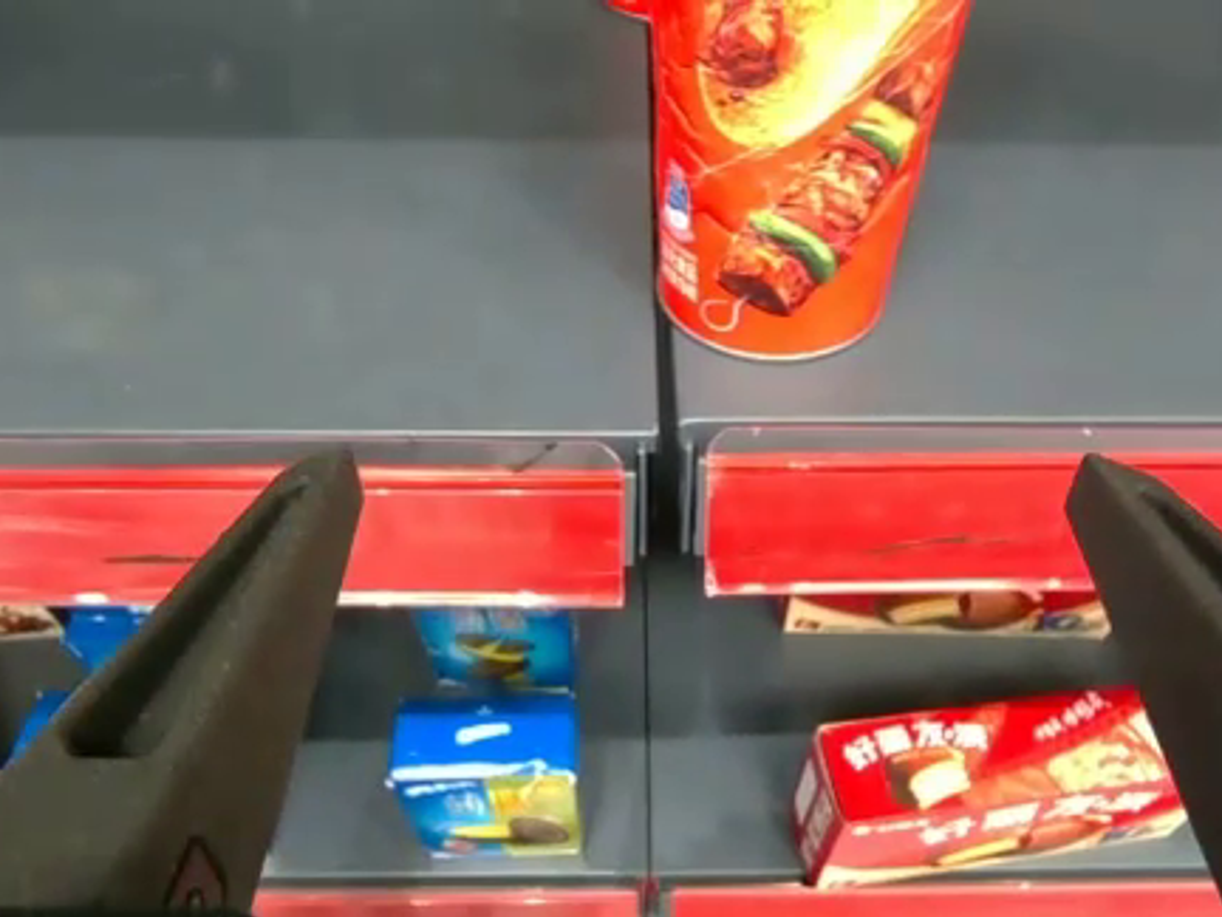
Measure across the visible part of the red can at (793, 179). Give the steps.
Actual size ≈ 6.7 cm
Edges: (657, 179), (917, 179)
Apparent size = 917 - 657 = 260 px
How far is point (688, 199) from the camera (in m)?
0.241
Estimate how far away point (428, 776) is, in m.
0.497
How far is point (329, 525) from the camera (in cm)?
11.1
